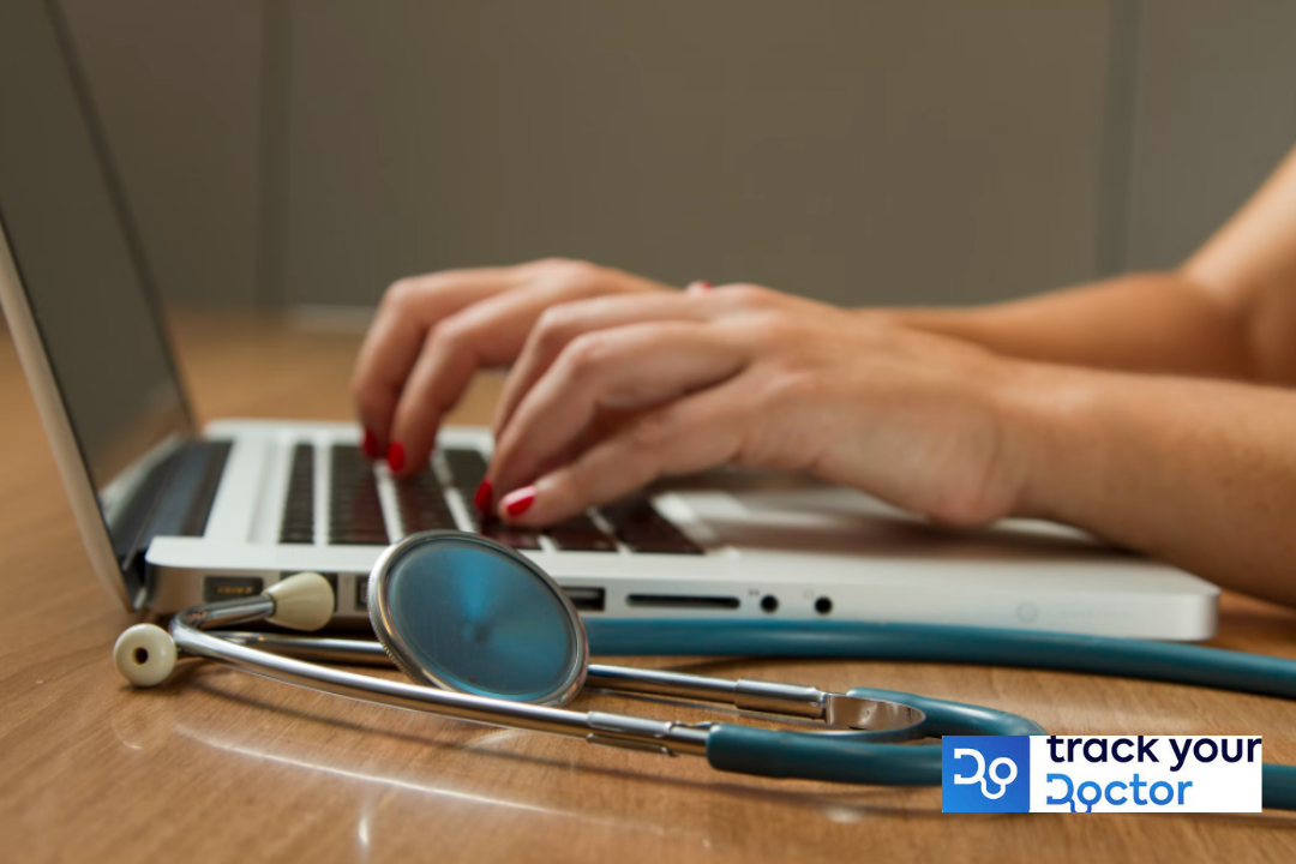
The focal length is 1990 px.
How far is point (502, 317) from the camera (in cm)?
57.9
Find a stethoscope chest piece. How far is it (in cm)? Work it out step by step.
Position in the image: (477, 619)
Edges: (373, 570), (583, 671)
Apparent size = sqrt((583 - 373)^2 + (671 - 570)^2) = 233 px
True size ≈ 4.3 cm
Depth = focal length * true size / apparent size = 1990 * 4.3 / 233 = 36.7 cm
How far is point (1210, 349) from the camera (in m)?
0.71
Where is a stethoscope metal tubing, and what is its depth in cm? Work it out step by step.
Position in the image: (647, 684)
Edges: (222, 637), (922, 715)
Apparent size = sqrt((922 - 222)^2 + (715 - 637)^2) = 704 px
True size ≈ 13.0 cm
Depth = focal length * true size / apparent size = 1990 * 13.0 / 704 = 36.7 cm
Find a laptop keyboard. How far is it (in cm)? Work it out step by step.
Position in the image: (439, 515)
Edges: (288, 491), (700, 550)
Apparent size = sqrt((700 - 288)^2 + (550 - 491)^2) = 416 px
True size ≈ 10.5 cm
Depth = focal length * true size / apparent size = 1990 * 10.5 / 416 = 50.2 cm
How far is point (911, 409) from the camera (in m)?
0.49
